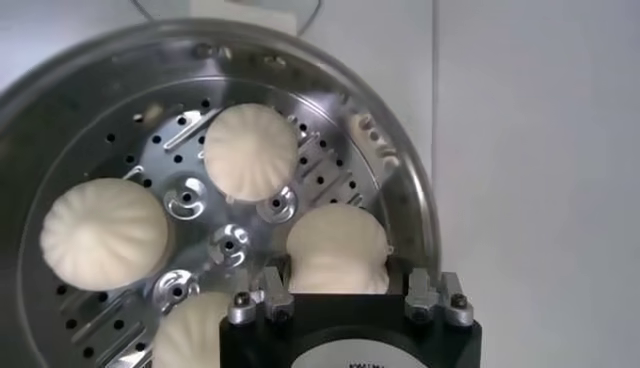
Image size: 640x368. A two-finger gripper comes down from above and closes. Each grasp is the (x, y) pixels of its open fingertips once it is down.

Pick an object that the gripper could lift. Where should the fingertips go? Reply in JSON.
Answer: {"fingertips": [[102, 299], [116, 171]]}

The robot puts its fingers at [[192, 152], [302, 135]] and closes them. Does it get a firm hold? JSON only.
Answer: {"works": true}

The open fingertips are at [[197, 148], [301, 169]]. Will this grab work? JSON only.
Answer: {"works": true}

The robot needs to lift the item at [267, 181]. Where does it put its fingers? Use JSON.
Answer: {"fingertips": [[193, 147], [306, 163]]}

